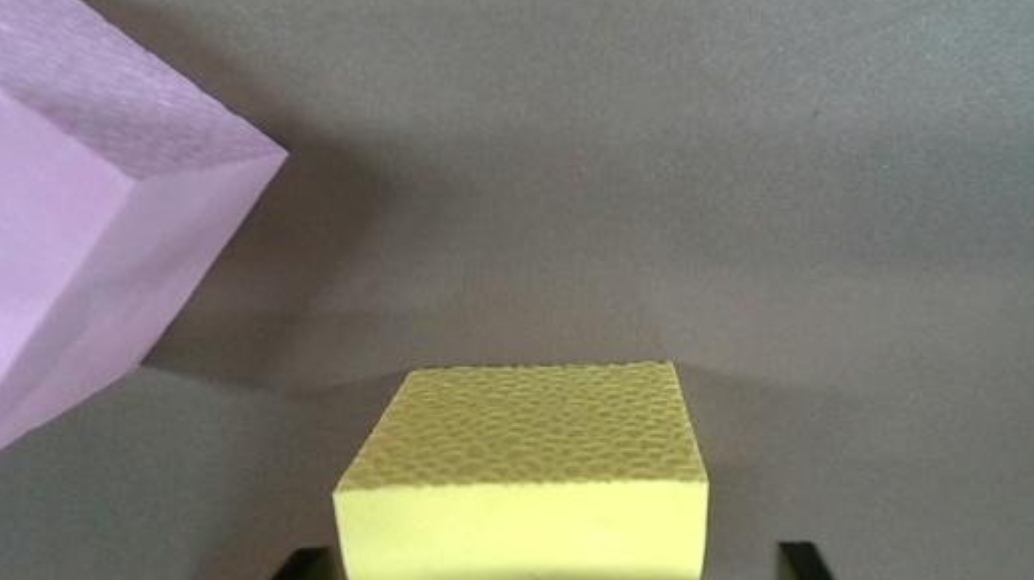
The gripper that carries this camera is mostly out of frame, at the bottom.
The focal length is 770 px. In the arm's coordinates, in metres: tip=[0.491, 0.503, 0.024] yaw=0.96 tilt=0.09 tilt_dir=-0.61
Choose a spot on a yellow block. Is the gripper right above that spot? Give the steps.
Yellow block: at (524, 577)
Spot straight below the gripper: (557, 561)
Gap right in the image ~ -0.002 m
Gap up in the image ~ 0.019 m, after correcting for the viewing angle (in raw pixels, the point is below the landing spot)
Image right, in the arm's axes = (cos(yaw), sin(yaw)) = (cos(0.96), sin(0.96)) = (0.574, 0.819)
Image up, in the arm's axes = (-sin(yaw), cos(yaw)) = (-0.819, 0.574)
Move = gap right * image right + gap up * image up = -0.002 * (0.574, 0.819) + 0.019 * (-0.819, 0.574) = (-0.017, 0.009) m
Goal = tip + move = (0.491, 0.503) + (-0.017, 0.009) = (0.474, 0.512) m
Length of the move = sqrt((-0.017)**2 + 0.009**2) = 0.019 m
Lined up (within 0.02 m)? 0.019 < 0.02, so yes
